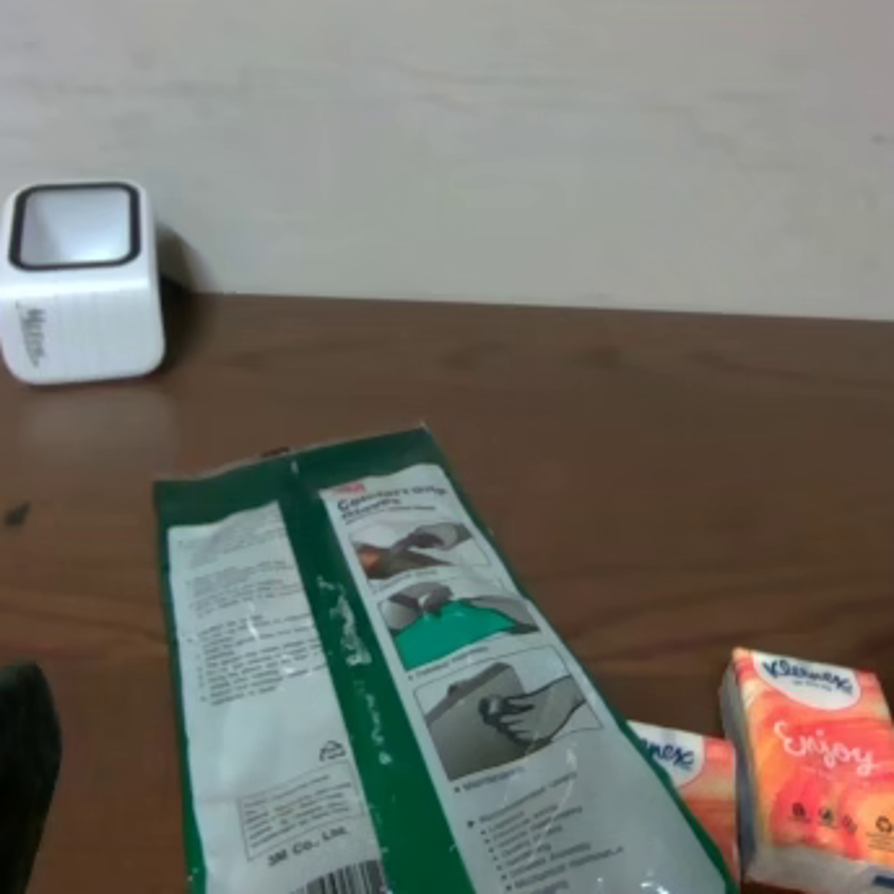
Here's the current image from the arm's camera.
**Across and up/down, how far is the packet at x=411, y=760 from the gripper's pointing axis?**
Move the gripper 0.017 meters to the left and 0.125 meters down.

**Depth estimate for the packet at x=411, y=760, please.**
0.252 meters.

